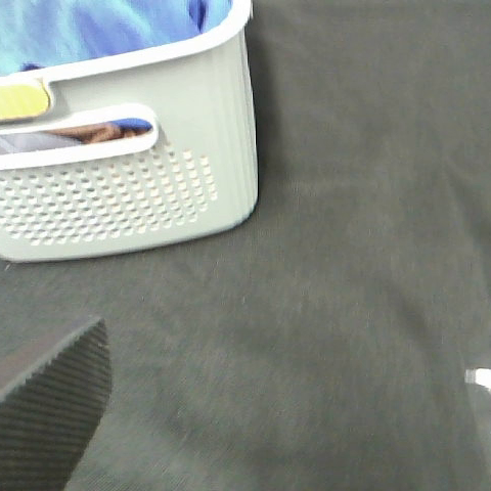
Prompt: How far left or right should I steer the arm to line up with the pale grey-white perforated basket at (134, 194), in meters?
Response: 0.129 meters left.

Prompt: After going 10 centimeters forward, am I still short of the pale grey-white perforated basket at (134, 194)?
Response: Yes.

